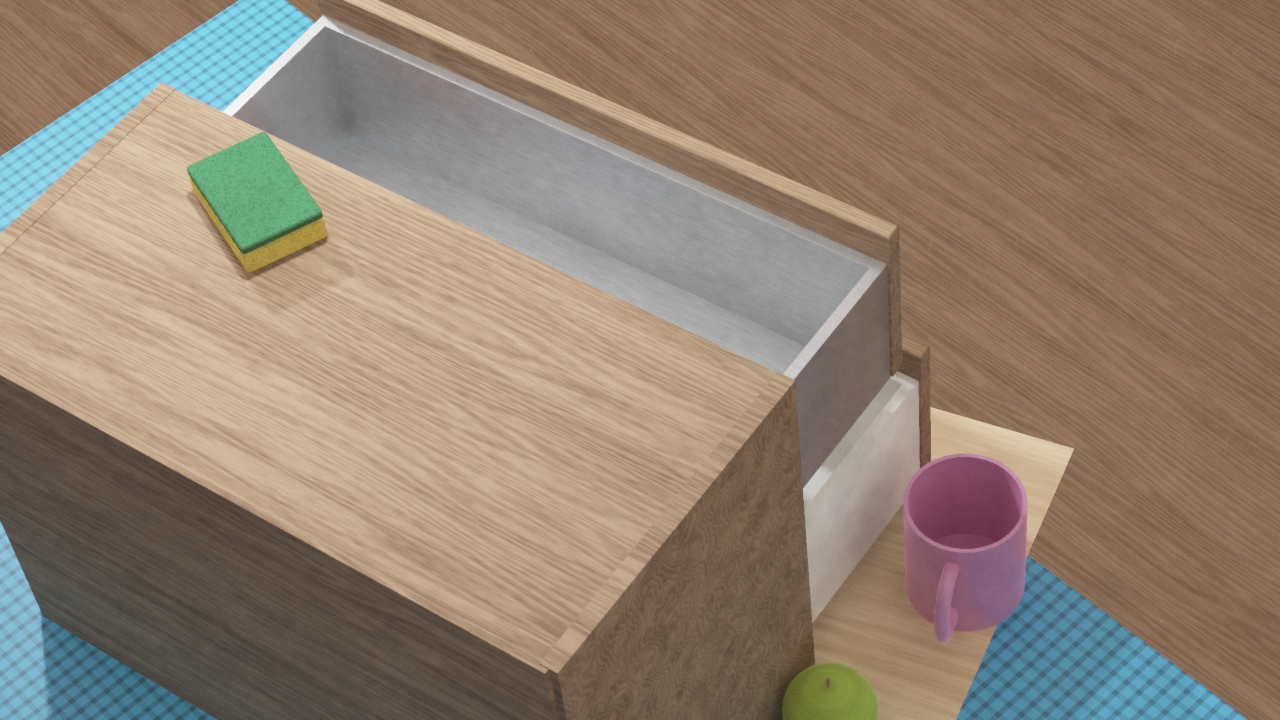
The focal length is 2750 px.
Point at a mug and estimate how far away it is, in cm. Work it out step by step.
Location: (964, 519)
Edge pixels: (964, 453), (968, 631)
Apparent size = sqrt((968 - 964)^2 + (631 - 453)^2) = 178 px
Actual size ≈ 12.2 cm
Distance = focal length * actual size / apparent size = 2750 * 12.2 / 178 = 188.5 cm
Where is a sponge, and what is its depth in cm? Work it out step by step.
Location: (257, 201)
Edge pixels: (218, 227), (296, 175)
Apparent size = sqrt((296 - 218)^2 + (227 - 175)^2) = 94 px
Actual size ≈ 6.0 cm
Distance = focal length * actual size / apparent size = 2750 * 6.0 / 94 = 175.5 cm
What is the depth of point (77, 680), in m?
1.919
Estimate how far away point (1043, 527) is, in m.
2.675
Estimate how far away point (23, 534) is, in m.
1.859
